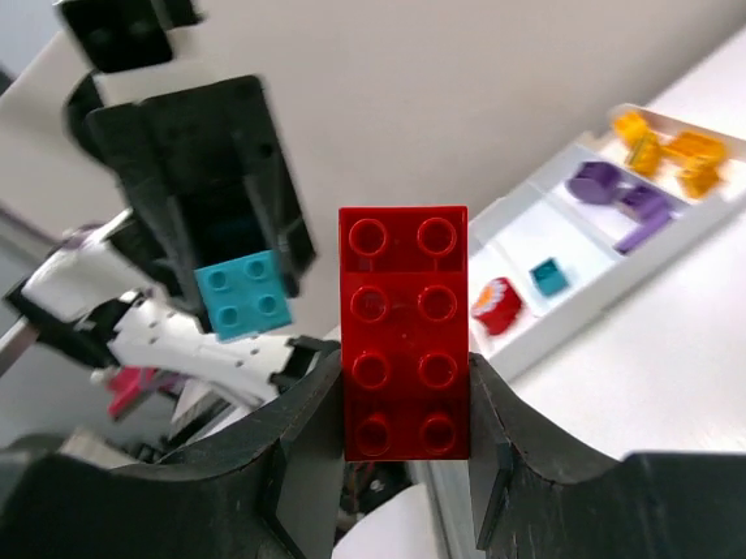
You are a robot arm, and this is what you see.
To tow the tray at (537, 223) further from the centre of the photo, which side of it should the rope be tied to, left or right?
Right
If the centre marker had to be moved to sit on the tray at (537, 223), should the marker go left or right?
Right
